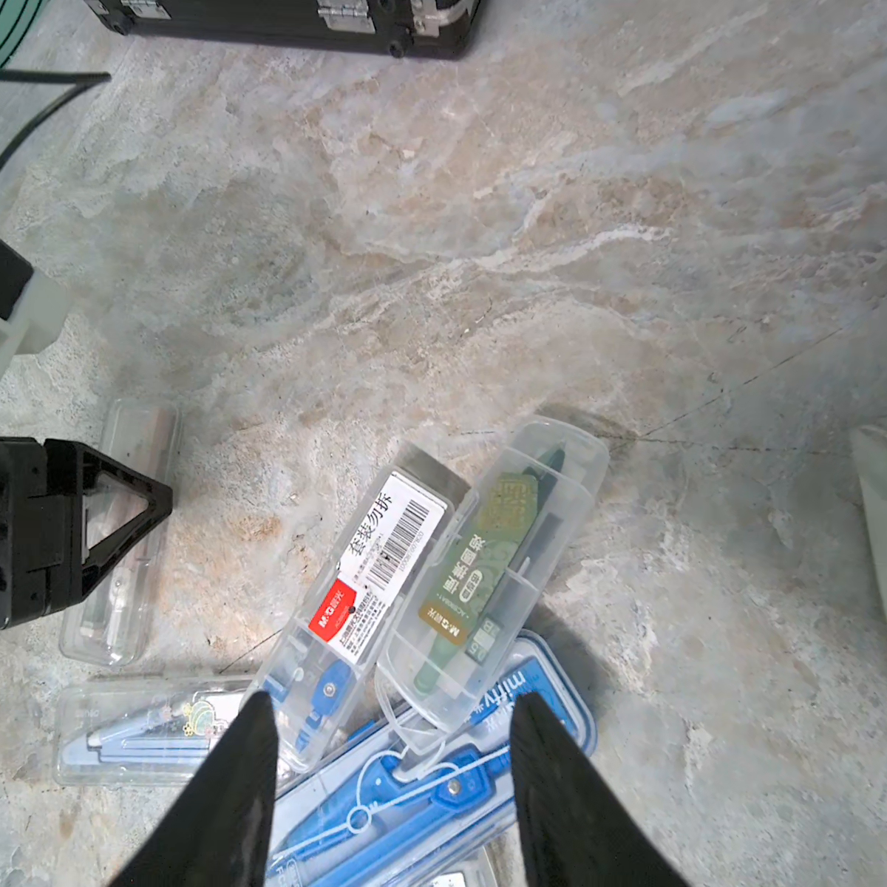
[INFO] the barcode label seen at column 389, row 543_width (cm): 3.1
[INFO] range to the blue case seen at column 369, row 823 (cm): 20.4
